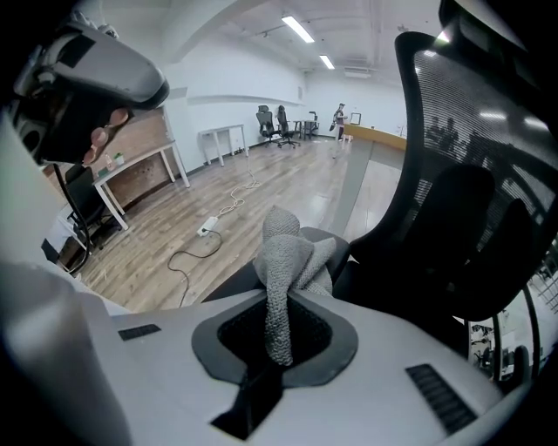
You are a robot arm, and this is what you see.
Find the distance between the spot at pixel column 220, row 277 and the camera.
76.9 cm

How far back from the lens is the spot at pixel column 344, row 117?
352.2 cm

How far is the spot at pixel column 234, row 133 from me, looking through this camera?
286.2 cm

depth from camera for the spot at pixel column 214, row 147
254.7 cm

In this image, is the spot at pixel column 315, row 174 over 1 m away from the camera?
Yes

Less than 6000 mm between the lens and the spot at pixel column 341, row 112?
Yes

